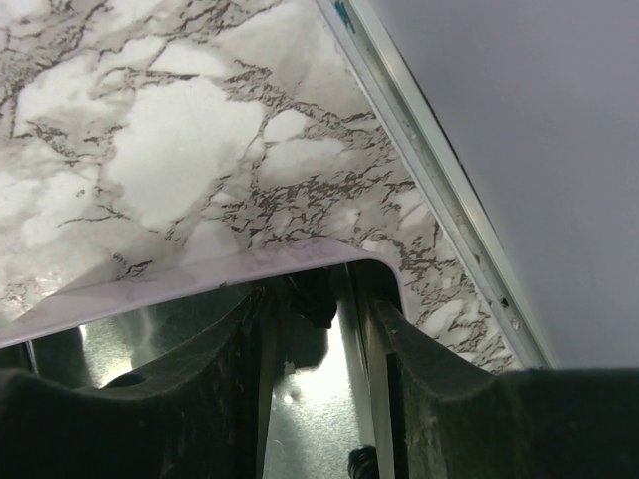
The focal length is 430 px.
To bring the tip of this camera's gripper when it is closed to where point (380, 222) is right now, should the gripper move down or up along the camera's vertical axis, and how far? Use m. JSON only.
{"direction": "up", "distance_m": 0.027}

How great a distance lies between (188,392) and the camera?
0.214 feet

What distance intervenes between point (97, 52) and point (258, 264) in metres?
0.087

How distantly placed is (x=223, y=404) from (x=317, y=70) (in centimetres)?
12.6

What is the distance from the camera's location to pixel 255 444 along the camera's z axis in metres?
0.108

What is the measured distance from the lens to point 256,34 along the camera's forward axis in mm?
156

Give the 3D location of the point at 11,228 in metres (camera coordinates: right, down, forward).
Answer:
(-0.099, -0.004, 0.141)

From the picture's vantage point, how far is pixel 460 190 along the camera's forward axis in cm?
23.8

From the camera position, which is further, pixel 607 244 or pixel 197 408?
pixel 607 244

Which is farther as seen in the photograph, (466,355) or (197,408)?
(466,355)

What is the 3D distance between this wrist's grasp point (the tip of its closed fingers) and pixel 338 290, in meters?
0.017

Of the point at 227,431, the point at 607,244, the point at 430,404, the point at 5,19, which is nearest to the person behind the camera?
the point at 430,404

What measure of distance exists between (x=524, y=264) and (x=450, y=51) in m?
0.123

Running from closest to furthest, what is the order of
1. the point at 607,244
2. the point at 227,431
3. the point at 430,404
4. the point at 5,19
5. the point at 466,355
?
the point at 430,404 → the point at 227,431 → the point at 5,19 → the point at 607,244 → the point at 466,355

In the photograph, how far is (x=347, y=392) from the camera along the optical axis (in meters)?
0.175

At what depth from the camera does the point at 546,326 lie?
25.5 cm

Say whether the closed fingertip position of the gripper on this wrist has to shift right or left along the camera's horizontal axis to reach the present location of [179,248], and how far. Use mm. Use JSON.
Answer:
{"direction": "left", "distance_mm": 50}

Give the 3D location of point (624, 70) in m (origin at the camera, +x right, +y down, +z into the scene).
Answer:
(0.089, -0.049, 0.122)

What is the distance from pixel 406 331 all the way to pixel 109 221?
0.351ft

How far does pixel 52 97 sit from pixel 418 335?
13.5cm

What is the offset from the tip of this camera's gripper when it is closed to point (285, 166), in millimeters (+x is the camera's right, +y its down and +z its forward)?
(-13, -47, 13)

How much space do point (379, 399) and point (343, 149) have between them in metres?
0.099

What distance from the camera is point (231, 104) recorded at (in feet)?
0.510

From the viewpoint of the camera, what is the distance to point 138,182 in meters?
0.150

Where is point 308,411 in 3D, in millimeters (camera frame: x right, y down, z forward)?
(-4, 68, 171)

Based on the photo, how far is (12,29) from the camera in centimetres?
13.7
